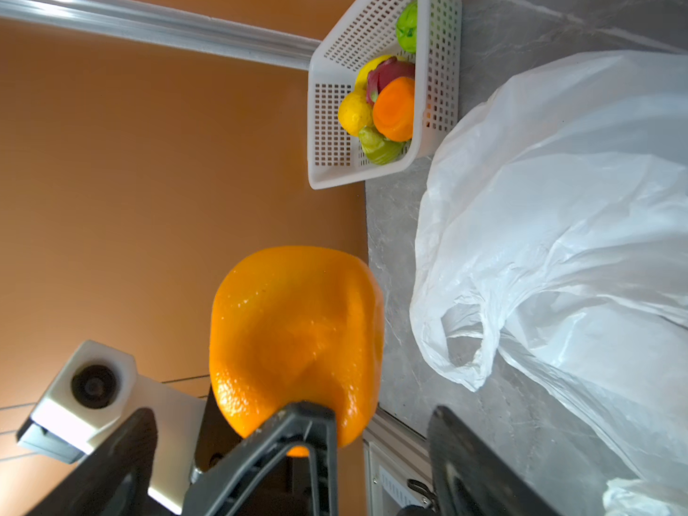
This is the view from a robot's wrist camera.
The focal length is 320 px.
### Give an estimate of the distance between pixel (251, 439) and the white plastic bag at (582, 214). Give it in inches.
9.0 in.

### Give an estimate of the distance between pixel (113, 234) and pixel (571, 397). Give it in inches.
25.4 in.

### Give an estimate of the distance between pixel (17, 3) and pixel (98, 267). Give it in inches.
16.9 in.

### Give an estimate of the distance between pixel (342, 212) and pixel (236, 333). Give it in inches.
24.9 in.

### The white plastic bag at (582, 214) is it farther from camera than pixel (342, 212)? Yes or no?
No.

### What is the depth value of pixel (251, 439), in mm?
110 mm.

